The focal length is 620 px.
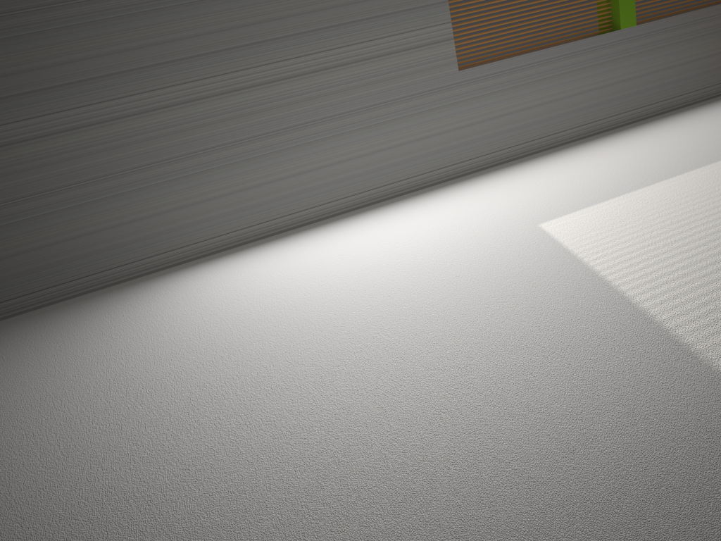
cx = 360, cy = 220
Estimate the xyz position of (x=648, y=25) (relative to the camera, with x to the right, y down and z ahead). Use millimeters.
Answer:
(1994, -1353, 4305)

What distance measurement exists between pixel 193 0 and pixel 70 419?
2129 mm

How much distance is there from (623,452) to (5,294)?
3.03m

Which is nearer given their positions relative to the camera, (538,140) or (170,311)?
(170,311)

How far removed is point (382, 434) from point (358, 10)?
100 inches

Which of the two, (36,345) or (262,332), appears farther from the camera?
(36,345)

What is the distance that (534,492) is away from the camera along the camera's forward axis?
146 cm

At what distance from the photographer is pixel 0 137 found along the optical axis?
307 centimetres

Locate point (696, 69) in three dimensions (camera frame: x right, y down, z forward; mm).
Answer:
(2450, -1104, 4546)

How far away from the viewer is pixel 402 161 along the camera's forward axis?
3.88 m

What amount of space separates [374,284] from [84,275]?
5.47 ft

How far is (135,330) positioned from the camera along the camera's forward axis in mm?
2794

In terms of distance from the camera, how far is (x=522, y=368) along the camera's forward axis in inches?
76.0

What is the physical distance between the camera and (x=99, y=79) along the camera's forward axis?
317 centimetres

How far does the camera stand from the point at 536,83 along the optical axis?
13.4 ft

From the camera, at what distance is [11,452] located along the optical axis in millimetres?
2066

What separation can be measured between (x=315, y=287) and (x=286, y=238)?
0.81 metres

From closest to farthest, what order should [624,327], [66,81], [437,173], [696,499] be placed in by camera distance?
1. [696,499]
2. [624,327]
3. [66,81]
4. [437,173]

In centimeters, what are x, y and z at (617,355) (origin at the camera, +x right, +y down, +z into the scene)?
(78, 41, 190)

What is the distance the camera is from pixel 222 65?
3365 millimetres

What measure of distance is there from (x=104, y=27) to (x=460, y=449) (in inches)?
105

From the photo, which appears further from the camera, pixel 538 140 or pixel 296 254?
pixel 538 140

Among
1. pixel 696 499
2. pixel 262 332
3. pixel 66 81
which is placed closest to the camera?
pixel 696 499
